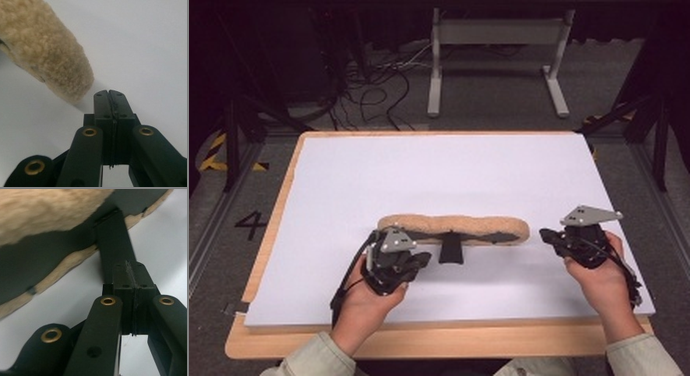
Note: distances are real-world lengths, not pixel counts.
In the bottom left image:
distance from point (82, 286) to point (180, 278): 5 in
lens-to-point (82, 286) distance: 8 in
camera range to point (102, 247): 7 in
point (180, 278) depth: 8 in
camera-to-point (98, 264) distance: 8 in
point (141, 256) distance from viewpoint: 8 in
